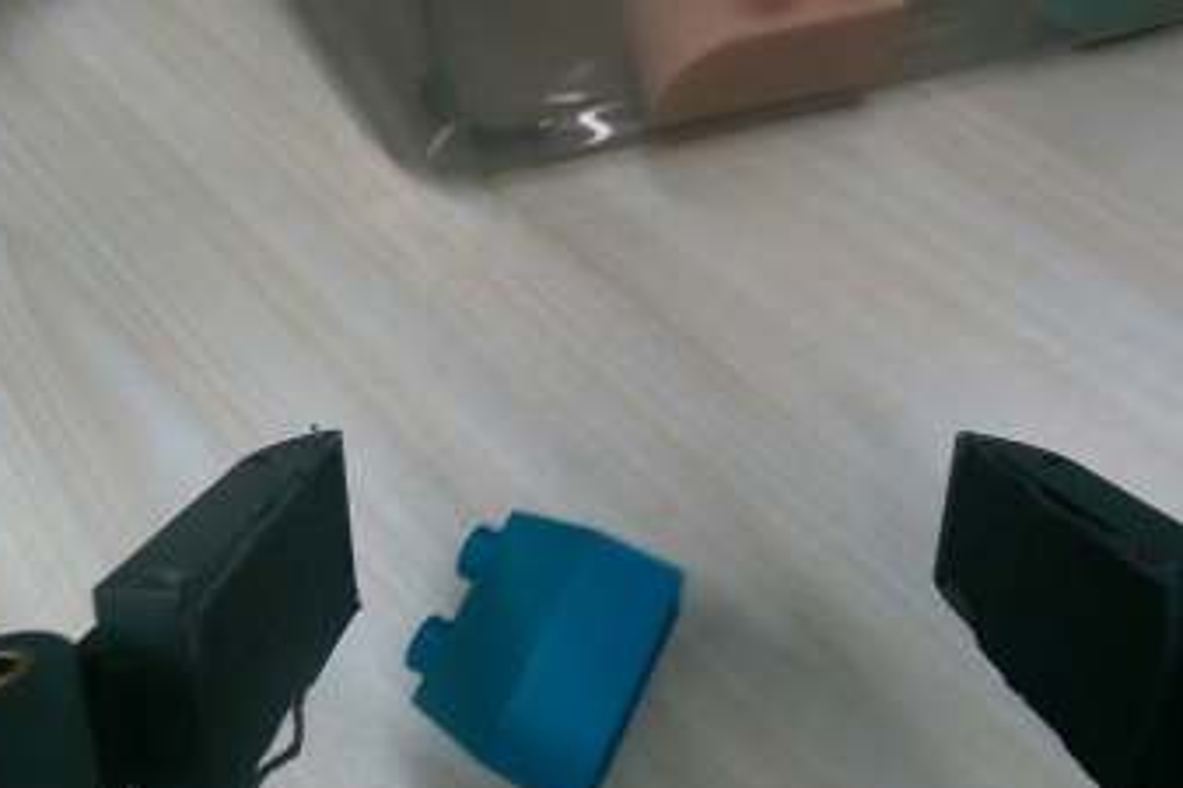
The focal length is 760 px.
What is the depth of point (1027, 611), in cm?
7.9
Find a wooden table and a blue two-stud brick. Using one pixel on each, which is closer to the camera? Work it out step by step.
Wooden table: pixel (890, 316), depth ≈ 14.0 cm
Blue two-stud brick: pixel (547, 653), depth ≈ 9.5 cm
Comparison: 9.5 < 14.0
Closer: blue two-stud brick
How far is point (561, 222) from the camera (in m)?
0.155
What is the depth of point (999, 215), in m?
0.146
